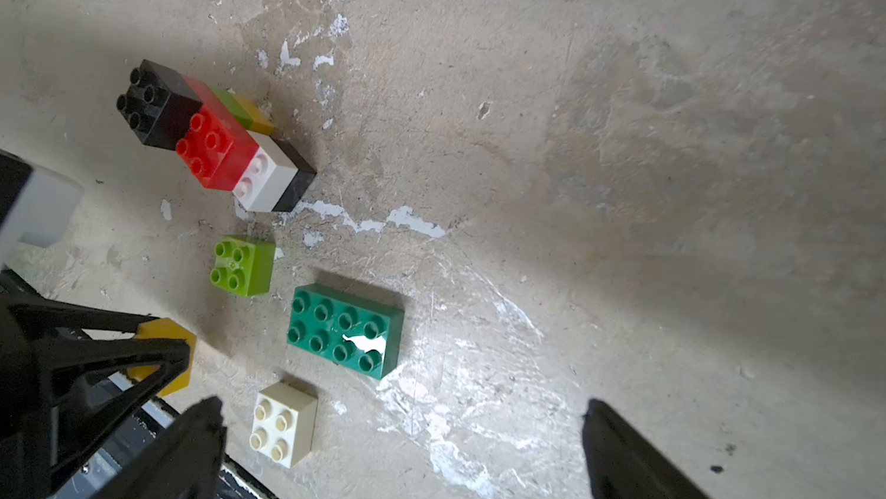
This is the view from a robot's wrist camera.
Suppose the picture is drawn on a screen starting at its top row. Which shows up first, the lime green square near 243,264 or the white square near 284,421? The lime green square
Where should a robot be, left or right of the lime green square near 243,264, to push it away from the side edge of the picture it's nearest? Left
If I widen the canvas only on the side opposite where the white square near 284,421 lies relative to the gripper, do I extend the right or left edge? Right
